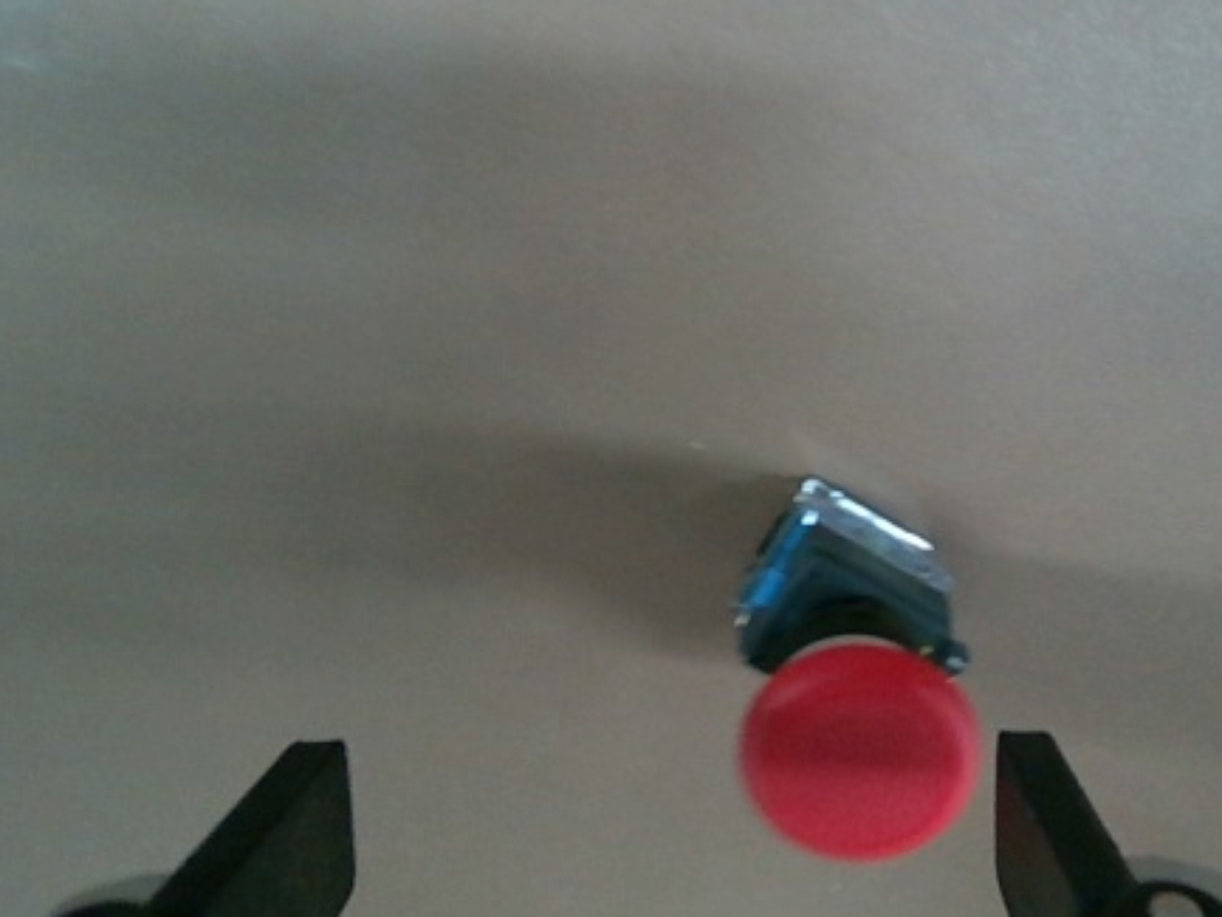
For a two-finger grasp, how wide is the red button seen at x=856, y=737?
0.04 metres
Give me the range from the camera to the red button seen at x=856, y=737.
0.17 metres
